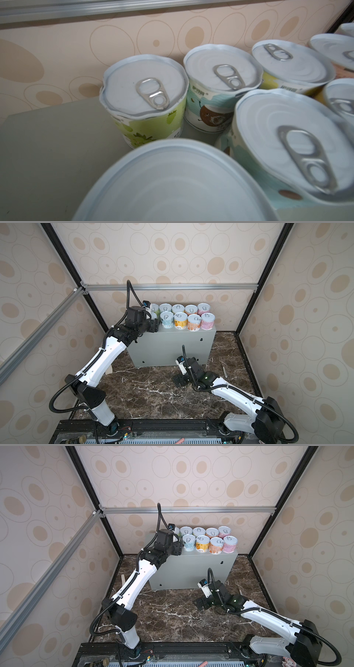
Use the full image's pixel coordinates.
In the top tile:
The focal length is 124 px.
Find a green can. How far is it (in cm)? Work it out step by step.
Pixel: (145, 99)
Opposite edges: (106, 109), (187, 88)
Size in the image = √((187 − 106)² + (109 − 88)²) = 84 px
Real size ≈ 6.2 cm
Depth = focal length × real size ÷ size in the image = 124 × 6.2 ÷ 84 = 9.2 cm
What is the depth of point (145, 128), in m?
0.094
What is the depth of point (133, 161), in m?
0.063
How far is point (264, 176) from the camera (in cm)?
6.9
